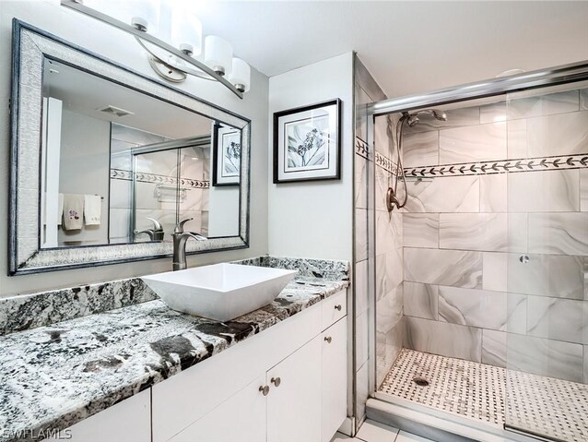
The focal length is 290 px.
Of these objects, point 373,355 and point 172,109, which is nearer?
point 172,109

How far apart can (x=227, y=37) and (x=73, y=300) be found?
1405mm

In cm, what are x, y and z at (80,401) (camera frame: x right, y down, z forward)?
(-39, 33, 52)

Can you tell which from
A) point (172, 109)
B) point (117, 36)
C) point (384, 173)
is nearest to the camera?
point (117, 36)

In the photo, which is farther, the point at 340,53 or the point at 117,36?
the point at 340,53

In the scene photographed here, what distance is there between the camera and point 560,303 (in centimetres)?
169

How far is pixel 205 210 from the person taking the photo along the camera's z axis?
1.54m

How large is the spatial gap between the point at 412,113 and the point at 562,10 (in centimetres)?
117

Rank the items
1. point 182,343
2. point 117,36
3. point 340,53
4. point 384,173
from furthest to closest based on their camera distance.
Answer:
1. point 384,173
2. point 340,53
3. point 117,36
4. point 182,343

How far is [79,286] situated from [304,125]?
1.40 metres

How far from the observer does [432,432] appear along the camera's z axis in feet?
5.29

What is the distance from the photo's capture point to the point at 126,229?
3.92ft

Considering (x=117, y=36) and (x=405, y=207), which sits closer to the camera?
(x=117, y=36)

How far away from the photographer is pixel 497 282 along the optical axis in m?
2.38

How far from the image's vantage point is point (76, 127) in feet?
3.38

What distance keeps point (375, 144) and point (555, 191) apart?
108cm

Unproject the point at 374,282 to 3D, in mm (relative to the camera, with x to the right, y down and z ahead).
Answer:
(538, 411, 1918)

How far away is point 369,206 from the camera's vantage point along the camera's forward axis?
1.88m

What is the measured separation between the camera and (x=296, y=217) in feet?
6.07

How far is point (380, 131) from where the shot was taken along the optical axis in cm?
216

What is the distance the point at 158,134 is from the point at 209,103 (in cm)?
35

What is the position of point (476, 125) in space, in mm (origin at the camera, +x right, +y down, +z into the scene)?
(1553, -811, 2456)

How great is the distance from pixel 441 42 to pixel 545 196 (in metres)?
1.07
